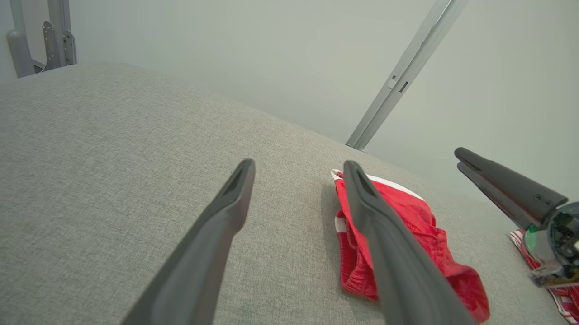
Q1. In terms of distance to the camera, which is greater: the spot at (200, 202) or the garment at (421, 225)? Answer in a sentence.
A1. For the spot at (200, 202) versus the garment at (421, 225), the deeper object is the garment at (421, 225).

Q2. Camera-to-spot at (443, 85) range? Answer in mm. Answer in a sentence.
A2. The spot at (443, 85) lies at roughly 657 mm from the camera.

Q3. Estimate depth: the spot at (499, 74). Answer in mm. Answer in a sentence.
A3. Seen from the camera, the spot at (499, 74) lies at a depth of 622 mm.

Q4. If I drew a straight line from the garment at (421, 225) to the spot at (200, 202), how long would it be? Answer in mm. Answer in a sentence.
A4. The segment joining the garment at (421, 225) and the spot at (200, 202) has a length of 253 mm.

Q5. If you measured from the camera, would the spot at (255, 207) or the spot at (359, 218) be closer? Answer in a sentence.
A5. Weighing the spot at (255, 207) against the spot at (359, 218) for camera distance, the nearer is the spot at (359, 218).

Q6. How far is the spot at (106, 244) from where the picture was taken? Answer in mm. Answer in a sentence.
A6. The camera sees the spot at (106, 244) at a depth of 161 mm.

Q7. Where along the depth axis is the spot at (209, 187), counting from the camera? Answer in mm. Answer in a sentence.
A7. The estimated depth of the spot at (209, 187) from the camera is 233 mm.

